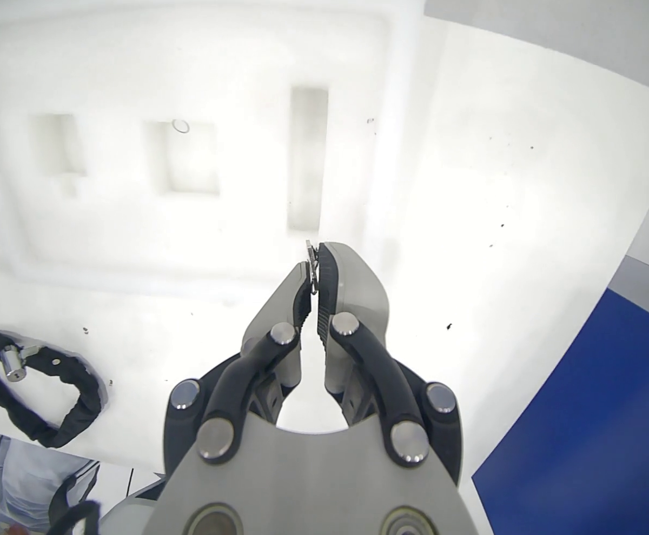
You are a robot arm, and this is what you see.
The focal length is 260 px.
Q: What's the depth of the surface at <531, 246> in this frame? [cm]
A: 22.5 centimetres
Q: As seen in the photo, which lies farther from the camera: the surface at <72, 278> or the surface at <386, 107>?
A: The surface at <72, 278>
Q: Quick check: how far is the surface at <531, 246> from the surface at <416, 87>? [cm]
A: 17.0 centimetres
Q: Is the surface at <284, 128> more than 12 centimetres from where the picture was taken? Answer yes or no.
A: Yes
